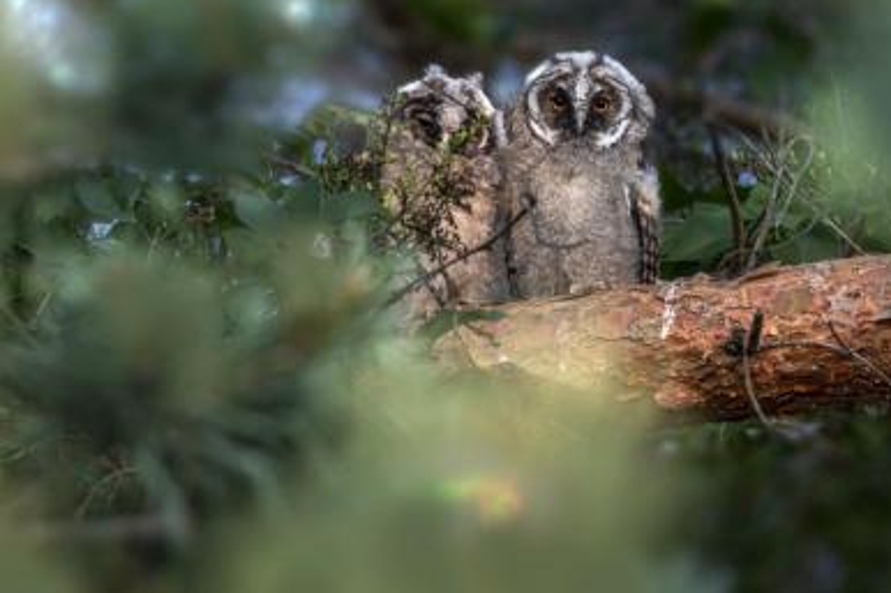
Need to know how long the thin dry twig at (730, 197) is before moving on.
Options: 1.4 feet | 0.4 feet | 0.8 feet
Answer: 0.4 feet
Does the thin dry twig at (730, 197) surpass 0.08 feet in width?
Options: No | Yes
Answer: No
